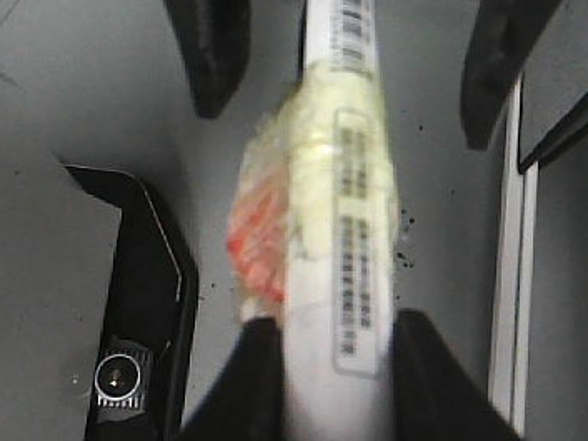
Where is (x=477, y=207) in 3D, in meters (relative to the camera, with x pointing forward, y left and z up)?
(1.173, -0.266, 0.019)

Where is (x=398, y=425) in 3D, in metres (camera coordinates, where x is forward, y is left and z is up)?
(0.098, -0.012, -0.024)

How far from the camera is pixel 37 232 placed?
0.767 m

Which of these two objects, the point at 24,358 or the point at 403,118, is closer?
the point at 24,358

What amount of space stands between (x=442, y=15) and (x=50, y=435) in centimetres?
82.4

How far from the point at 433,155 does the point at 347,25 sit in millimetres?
1074

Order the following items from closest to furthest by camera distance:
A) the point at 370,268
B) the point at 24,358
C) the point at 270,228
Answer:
the point at 370,268
the point at 270,228
the point at 24,358

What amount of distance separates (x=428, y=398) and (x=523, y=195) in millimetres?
672

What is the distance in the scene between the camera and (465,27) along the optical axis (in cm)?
125.1

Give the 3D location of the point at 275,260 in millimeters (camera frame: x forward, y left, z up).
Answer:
(126, 3, -6)

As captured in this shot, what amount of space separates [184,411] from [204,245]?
0.724 feet

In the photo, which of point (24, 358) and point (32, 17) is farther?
point (32, 17)

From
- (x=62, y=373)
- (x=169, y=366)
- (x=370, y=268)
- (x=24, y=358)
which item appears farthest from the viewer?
(x=169, y=366)

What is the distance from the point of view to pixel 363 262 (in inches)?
4.26

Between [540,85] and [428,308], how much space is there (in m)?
0.495

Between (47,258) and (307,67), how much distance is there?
697 millimetres

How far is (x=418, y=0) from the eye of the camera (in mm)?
1256

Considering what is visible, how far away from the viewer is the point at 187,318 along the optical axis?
3.534 ft

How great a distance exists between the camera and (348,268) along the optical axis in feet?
0.351

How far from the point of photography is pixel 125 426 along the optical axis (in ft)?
3.095

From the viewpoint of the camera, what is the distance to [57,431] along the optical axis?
2.729 ft

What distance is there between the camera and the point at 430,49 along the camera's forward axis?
1236 millimetres

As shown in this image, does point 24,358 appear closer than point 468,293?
Yes
